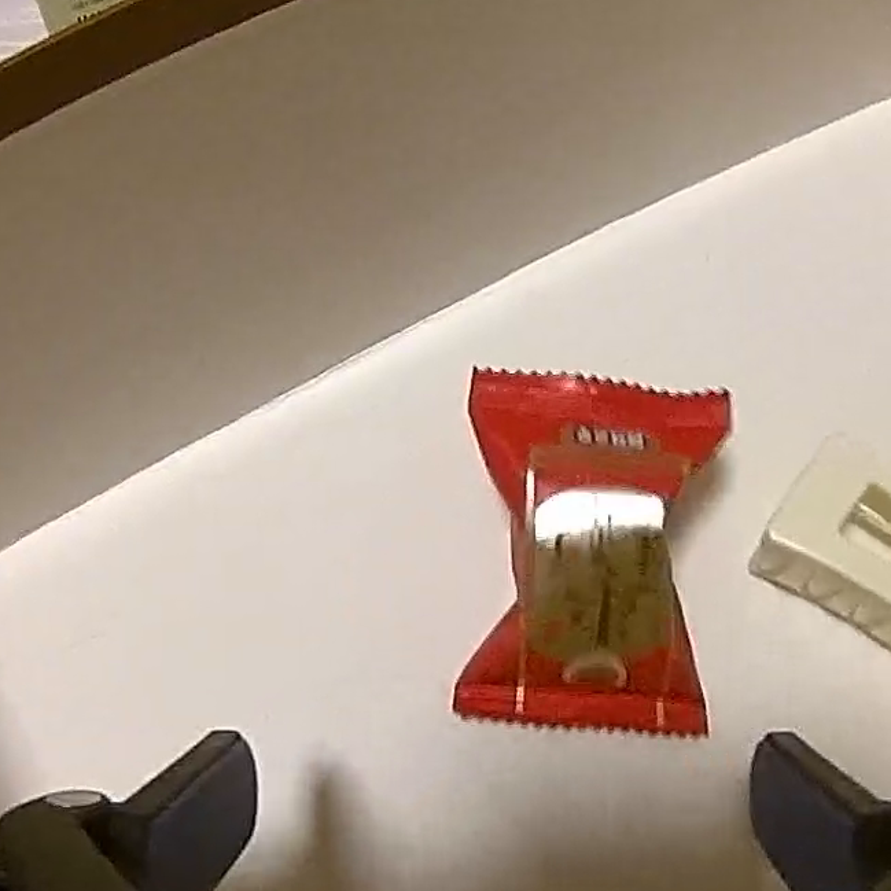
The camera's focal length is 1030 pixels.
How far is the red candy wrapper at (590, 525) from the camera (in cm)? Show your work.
Actual size ~ 6.9 cm
Endpoints: (576, 727), (601, 379)
Apparent size = sqrt((601 - 576)**2 + (727 - 379)**2) = 349 px
Distance = focal length * actual size / apparent size = 1030 * 6.9 / 349 = 20.4 cm
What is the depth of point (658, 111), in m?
0.225
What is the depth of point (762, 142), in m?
0.261
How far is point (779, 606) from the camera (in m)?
0.217
